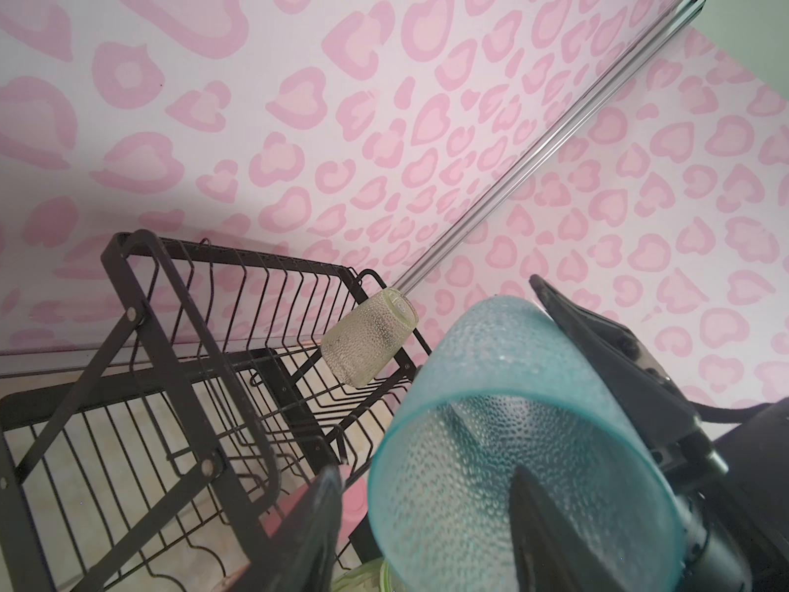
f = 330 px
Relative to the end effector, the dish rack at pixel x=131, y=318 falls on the left.
